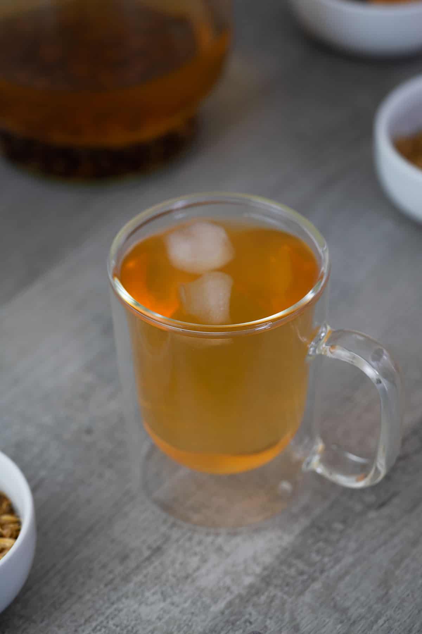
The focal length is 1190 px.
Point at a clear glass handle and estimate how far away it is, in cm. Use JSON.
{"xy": [388, 402], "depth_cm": 44.0}
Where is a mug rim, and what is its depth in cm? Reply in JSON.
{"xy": [217, 328], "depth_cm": 42.0}
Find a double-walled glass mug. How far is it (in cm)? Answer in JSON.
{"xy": [237, 376], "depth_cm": 43.8}
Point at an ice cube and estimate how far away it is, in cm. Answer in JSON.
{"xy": [199, 247], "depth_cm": 45.4}
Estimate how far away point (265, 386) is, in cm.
44.4
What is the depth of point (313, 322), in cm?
44.7
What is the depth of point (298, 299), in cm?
44.0
